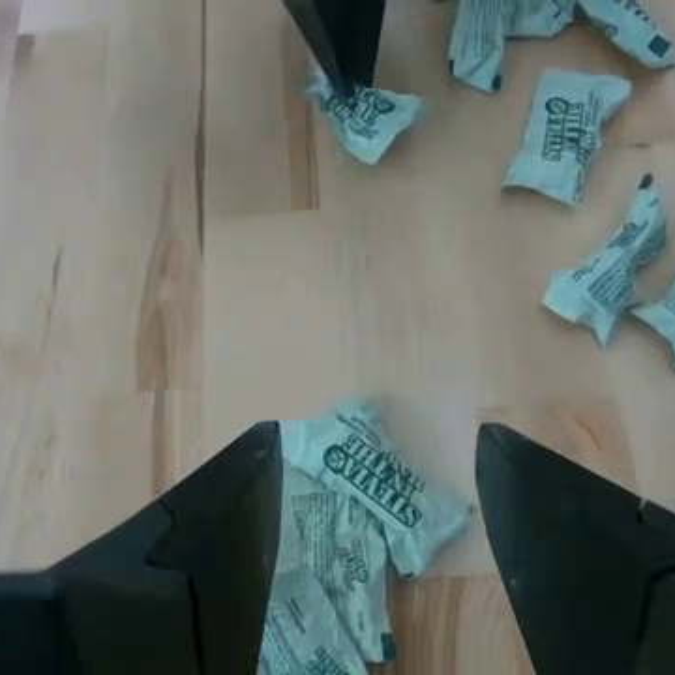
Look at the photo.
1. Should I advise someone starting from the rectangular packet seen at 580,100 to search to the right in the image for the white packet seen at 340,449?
no
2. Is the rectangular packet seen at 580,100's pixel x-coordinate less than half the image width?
no
